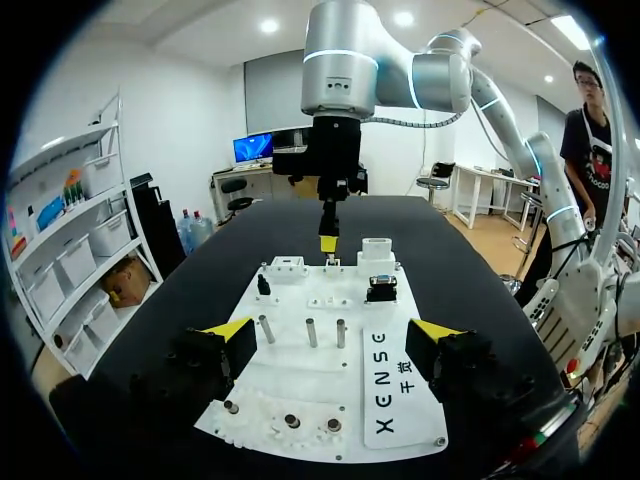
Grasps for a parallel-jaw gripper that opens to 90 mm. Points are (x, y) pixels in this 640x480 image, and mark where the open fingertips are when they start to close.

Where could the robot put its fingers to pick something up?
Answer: [[253, 297], [278, 291]]

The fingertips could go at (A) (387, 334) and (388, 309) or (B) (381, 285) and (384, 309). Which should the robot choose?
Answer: B

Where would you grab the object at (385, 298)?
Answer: [[351, 293], [411, 299]]

